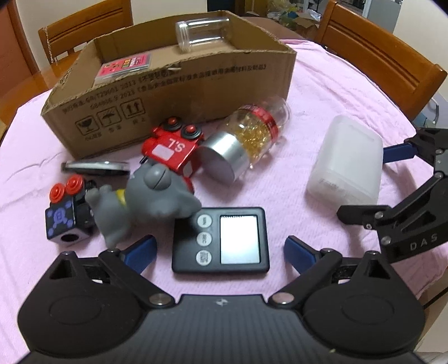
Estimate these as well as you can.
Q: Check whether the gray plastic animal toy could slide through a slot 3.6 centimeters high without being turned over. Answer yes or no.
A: No.
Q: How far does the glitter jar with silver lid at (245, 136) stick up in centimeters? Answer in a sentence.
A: The glitter jar with silver lid at (245, 136) stands 4.3 centimeters high.
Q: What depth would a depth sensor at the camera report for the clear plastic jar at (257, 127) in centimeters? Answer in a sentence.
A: The depth of the clear plastic jar at (257, 127) is 15.8 centimeters.
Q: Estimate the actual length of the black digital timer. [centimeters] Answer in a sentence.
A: The estimated length of the black digital timer is 6.7 centimeters.
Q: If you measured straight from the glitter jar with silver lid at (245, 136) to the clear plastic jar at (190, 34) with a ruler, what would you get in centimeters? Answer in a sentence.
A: Taking depth into account, the glitter jar with silver lid at (245, 136) and the clear plastic jar at (190, 34) are 24.8 centimeters apart.
